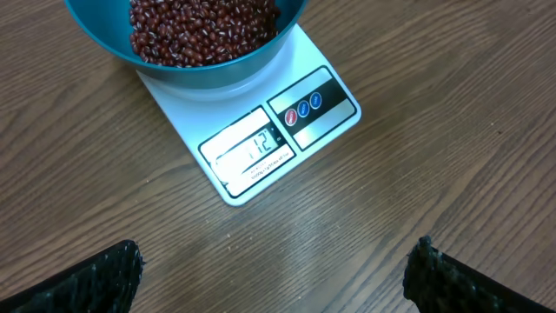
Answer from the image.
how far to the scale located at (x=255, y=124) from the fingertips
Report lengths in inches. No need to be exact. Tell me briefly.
Estimated at 7 inches.

